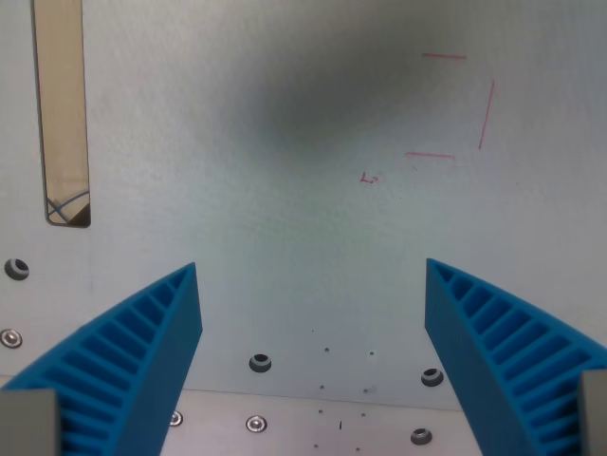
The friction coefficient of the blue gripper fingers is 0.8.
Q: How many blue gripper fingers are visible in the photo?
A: Two blue fingers.
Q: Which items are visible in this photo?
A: A pale metallic surface with holes and bolts, a light wooden strip, some red markings and two blue gripper fingers are visible.
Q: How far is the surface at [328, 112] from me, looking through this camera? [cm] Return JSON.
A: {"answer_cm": 38.2}
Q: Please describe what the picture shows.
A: The picture shows a gripper with two ridged blue fingers above a largely empty, pale metallic surface bearing red marks, with a wooden strip at the upper left.
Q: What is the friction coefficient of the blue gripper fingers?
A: The friction coefficient of the blue gripper fingers is 0.8.
